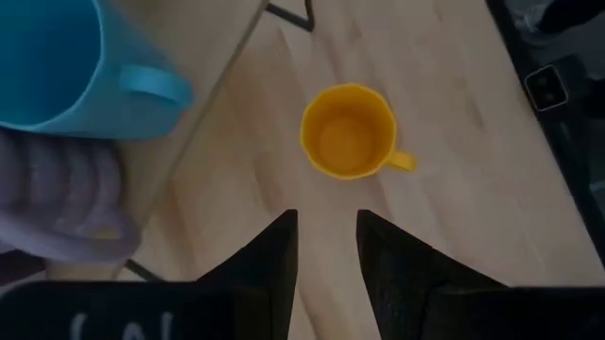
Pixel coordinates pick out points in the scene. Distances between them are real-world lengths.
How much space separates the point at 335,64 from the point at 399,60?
7.9cm

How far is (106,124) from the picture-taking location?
0.18m

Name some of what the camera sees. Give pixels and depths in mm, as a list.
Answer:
- orange mug [349,132]: 373 mm

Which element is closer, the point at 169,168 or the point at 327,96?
the point at 169,168

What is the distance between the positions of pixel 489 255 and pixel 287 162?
259 millimetres

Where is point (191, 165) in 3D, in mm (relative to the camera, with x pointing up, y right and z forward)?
(9, -147, 396)

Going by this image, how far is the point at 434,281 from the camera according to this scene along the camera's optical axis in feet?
0.19

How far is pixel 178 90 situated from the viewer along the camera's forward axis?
168 millimetres

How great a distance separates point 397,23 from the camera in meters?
0.38

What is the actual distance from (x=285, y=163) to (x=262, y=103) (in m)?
0.08

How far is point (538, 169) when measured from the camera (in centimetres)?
35.0

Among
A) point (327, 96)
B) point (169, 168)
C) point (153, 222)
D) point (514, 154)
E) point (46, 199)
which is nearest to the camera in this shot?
point (46, 199)

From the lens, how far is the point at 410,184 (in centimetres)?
36.4

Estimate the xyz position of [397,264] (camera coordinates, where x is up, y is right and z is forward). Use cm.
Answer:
(-2.2, 2.2, 7.3)

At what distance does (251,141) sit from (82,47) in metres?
0.21

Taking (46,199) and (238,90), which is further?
(238,90)

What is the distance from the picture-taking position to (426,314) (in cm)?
6.1

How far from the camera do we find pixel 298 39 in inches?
15.40
